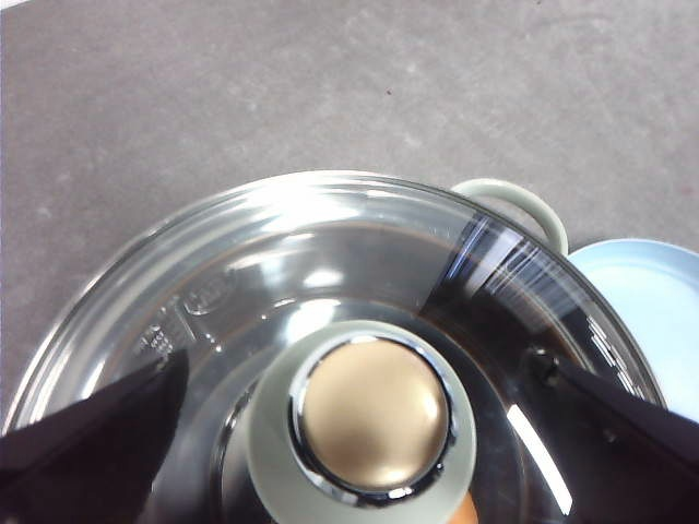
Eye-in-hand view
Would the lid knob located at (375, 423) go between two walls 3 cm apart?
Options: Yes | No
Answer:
No
